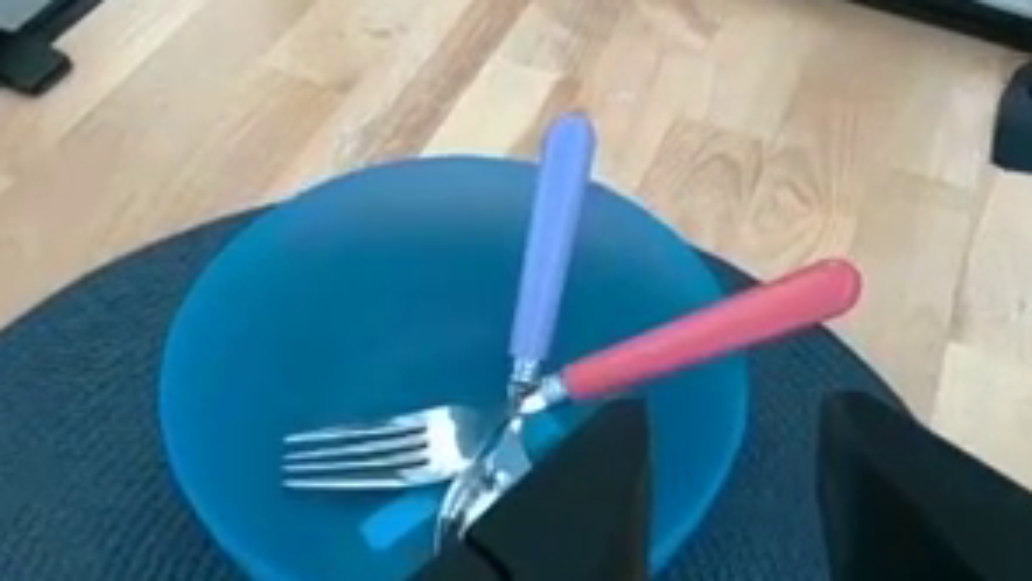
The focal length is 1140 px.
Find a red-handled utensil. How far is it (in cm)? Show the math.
Location: (701, 337)
Edge pixels: (559, 396), (858, 277)
Span in pixels = √((858 - 559)² + (396 - 277)²) = 322 px
Physical span ≈ 10.0 cm
Distance = focal length × physical span / span in pixels = 1140 × 10.0 / 322 = 35.4 cm
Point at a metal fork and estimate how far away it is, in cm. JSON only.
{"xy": [400, 449], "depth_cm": 37.5}
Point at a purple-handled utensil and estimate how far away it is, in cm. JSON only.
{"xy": [543, 257], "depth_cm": 37.5}
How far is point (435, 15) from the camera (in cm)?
55.8
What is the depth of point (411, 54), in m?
0.537
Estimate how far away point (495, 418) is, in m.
0.376
